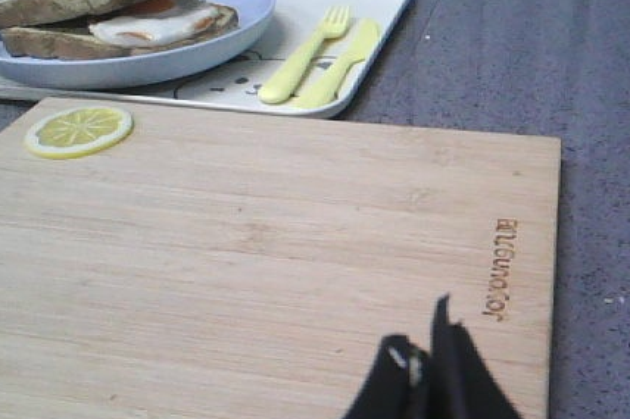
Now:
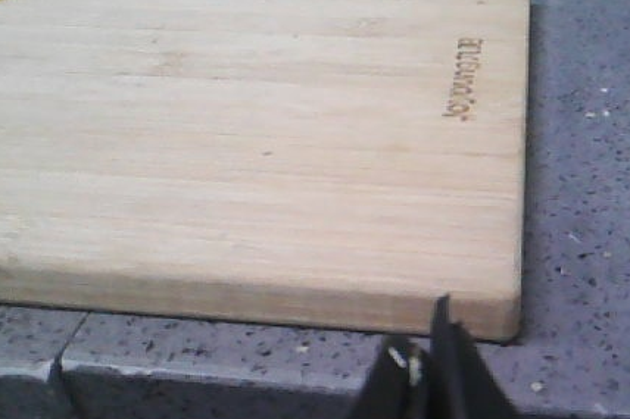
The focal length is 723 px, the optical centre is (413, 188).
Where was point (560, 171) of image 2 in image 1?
[579, 365]
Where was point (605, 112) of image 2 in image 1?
[621, 298]
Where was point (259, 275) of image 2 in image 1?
out of view
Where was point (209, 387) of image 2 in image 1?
out of view
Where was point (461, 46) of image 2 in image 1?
[499, 228]
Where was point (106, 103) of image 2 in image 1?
[204, 284]
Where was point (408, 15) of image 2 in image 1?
[453, 186]
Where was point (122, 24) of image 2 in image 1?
[211, 186]
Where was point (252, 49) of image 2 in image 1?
[321, 223]
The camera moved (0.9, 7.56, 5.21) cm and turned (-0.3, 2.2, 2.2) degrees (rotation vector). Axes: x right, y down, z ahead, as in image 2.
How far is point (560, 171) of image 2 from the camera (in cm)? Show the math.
In image 1: (579, 365)
Lens distortion: small
Without the rotation = (579, 365) rotated by (0.3, -2.2, -2.2) degrees = (556, 354)
Shift in y = 354 - 171 = 183 px
Pixels from centre = 354 - 188 = 166 px
Depth = (focal length * move down - pixels from centre * move ahead) / shift = (723 * 7.56 - 166 * 5.21) / 183 = (5465.88 - 864.86) / 183 = 4601.02 / 183 = 25.1 cm
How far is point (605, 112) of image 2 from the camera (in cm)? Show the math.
In image 1: (621, 298)
Lens distortion: small
Without the rotation = (621, 298) rotated by (0.3, -2.2, -2.2) degrees = (595, 286)
Shift in y = 286 - 112 = 174 px
Pixels from centre = 286 - 188 = 98 px
Depth = (focal length * move down - pixels from centre * move ahead) / shift = (723 * 7.56 - 98 * 5.21) / 174 = (5465.88 - 510.58) / 174 = 4955.3 / 174 = 28.5 cm
